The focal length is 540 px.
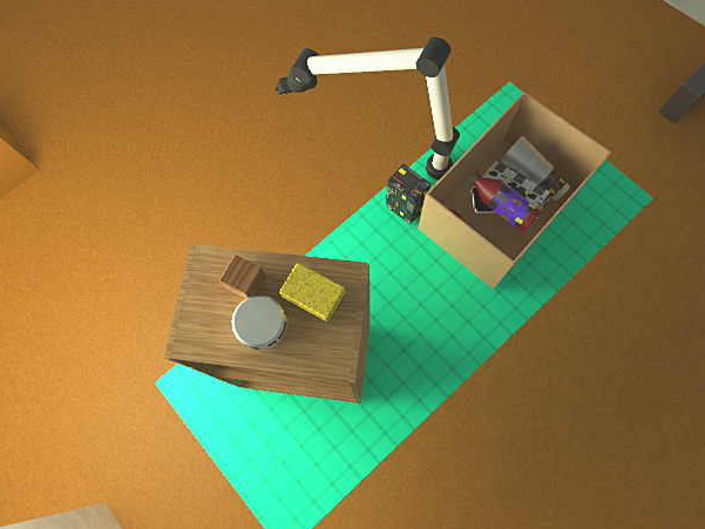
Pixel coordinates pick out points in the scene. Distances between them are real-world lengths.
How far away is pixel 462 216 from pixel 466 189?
3.29 inches

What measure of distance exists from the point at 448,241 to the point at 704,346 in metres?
1.484

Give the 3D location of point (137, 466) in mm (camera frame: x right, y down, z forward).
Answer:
(-856, 802, 2148)

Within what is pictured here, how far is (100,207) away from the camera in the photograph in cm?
250.5

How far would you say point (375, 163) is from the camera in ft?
8.290

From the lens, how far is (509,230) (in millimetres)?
1486

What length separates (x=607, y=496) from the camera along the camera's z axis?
2.064m

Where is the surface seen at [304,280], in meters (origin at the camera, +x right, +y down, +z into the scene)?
(-0.078, 0.026, 0.874)

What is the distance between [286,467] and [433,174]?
0.865m

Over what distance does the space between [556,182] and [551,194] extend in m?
0.033

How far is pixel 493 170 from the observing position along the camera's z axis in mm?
1428

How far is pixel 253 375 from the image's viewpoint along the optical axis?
1124 millimetres

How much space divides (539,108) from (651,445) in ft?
4.879

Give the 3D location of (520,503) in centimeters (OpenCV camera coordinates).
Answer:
(63.3, 90.2, 206.5)

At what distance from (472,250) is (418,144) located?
51.87 inches

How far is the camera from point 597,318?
2271 mm

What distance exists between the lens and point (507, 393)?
2.190 m

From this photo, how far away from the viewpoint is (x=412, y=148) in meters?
2.545
